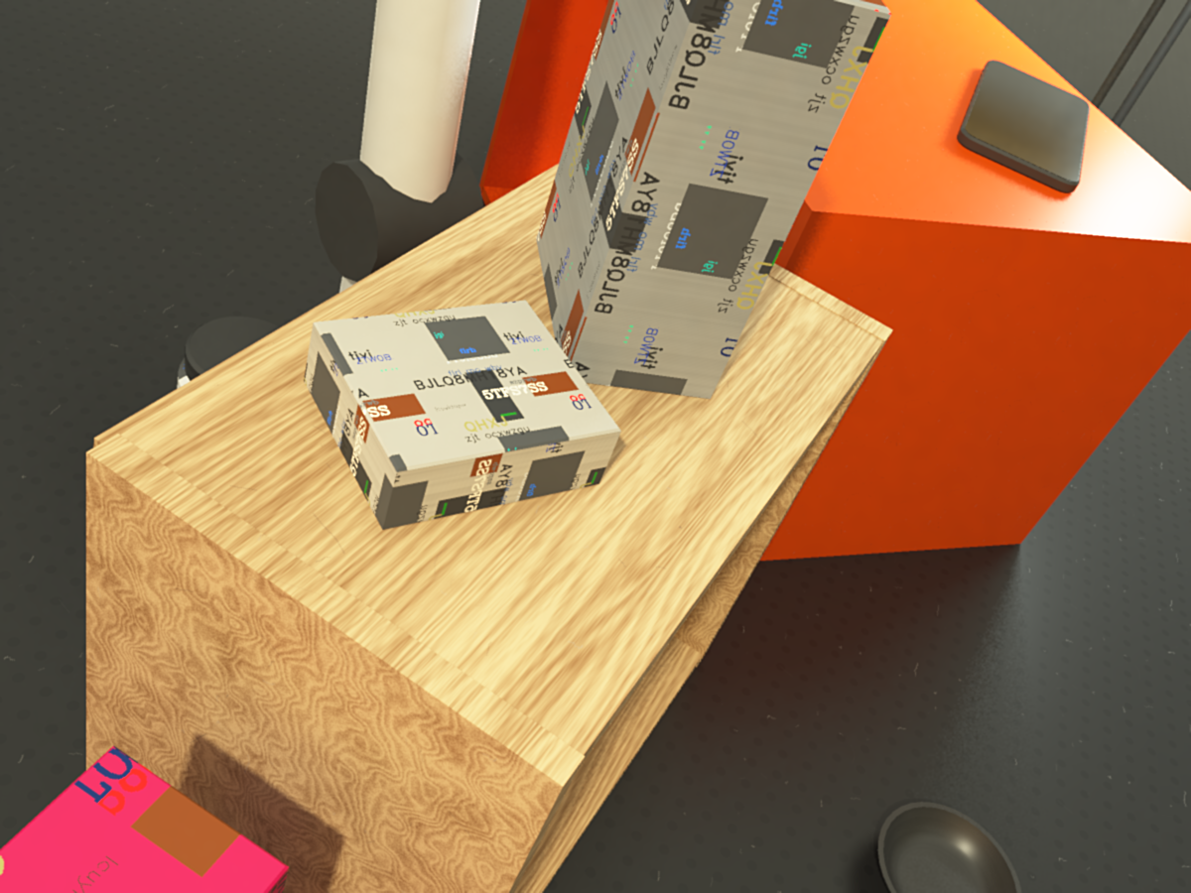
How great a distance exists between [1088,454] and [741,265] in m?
0.498

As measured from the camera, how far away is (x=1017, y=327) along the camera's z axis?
0.683 m

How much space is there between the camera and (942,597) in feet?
2.638

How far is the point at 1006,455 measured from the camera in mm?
780

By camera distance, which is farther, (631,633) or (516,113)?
(516,113)

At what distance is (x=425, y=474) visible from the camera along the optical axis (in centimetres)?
35.2

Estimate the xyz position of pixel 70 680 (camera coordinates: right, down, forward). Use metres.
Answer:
(-0.259, 0.115, 0.573)

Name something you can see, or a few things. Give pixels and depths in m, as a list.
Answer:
- phone (1026, 126): 0.714 m

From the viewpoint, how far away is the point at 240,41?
1.085 m

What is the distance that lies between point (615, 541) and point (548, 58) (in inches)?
25.55

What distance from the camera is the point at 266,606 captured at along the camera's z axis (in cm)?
34.3

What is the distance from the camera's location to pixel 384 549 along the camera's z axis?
0.357 m

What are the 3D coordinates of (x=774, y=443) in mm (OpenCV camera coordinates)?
(70, -1, 452)

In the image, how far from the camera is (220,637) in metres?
0.364

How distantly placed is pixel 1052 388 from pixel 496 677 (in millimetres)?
526

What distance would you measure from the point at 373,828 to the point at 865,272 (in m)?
0.382

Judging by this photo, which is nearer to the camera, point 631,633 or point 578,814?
point 631,633

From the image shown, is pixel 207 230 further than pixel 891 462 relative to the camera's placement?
Yes
